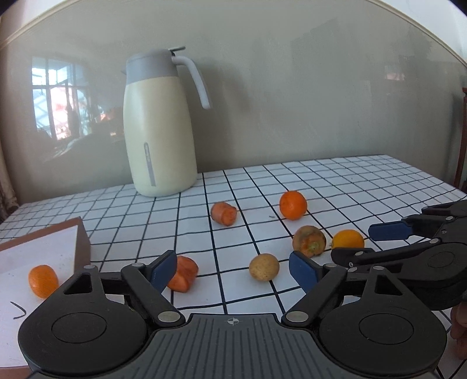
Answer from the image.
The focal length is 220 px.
Name the wider object in real life: the small orange fruit at 292,203 or the small tan round fruit at 263,267.
The small orange fruit.
Does the small orange fruit at 292,203 need to move down or up in the image so that it reaches the small tan round fruit at 263,267?
Down.
Centring the round orange at 349,237 horizontally in the frame: does it need to travel right or left?
Left.
The small orange fruit at 292,203 stays put while the small tan round fruit at 263,267 is moved to it. Is that move closer to the camera or farther from the camera?
Farther.
If the round orange at 349,237 were picked up and set down at the small tan round fruit at 263,267, which way would it have moved across the image: left or right?
Left.
What displacement of the small orange fruit at 292,203, in camera-frame left/right, up/down and forward/back, would make it coincide with the round orange at 349,237? No need to be exact.
Right 42 mm / down 35 mm / back 79 mm.
